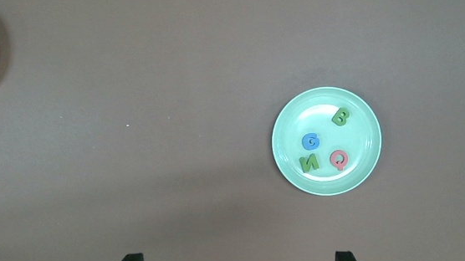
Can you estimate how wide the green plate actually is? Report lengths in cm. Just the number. 19.8
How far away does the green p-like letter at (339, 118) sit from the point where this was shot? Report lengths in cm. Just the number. 60.1
